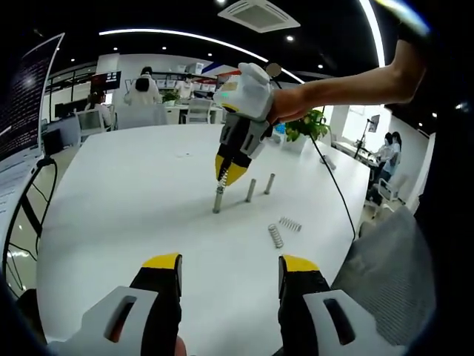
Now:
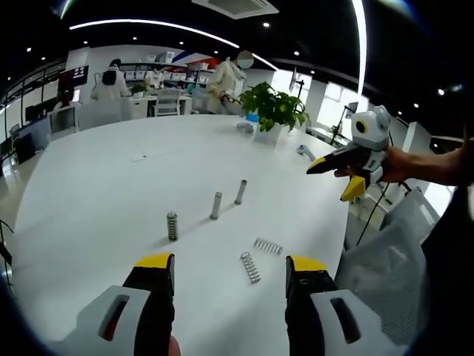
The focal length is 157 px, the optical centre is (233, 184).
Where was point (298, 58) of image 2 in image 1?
[321, 72]
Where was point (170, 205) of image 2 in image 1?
[212, 190]
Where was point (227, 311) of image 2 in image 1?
[255, 266]
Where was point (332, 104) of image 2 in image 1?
[356, 118]
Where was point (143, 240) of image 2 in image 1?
[190, 211]
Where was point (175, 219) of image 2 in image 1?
[221, 193]
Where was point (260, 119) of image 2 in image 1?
[286, 130]
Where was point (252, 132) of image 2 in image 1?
[279, 142]
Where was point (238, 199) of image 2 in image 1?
[267, 190]
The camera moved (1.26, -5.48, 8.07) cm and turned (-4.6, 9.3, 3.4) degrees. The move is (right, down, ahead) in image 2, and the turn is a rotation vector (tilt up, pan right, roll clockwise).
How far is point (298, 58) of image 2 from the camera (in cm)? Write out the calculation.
In image 1: (321, 72)
Lens distortion: too large to triangulate
Estimated depth ~ 353.6 cm
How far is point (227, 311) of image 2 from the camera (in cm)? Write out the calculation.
In image 1: (255, 266)
Lens distortion: too large to triangulate
Estimated depth ~ 15.4 cm
